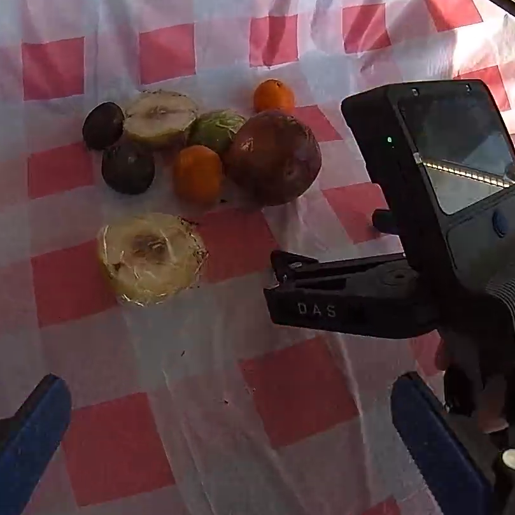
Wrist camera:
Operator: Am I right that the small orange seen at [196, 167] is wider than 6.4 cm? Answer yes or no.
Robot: no
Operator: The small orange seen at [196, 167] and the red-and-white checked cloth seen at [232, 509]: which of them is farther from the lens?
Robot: the small orange
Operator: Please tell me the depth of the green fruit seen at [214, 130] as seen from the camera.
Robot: 28.8 cm
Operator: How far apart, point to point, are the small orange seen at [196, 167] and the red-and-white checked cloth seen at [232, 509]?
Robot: 21.2 cm
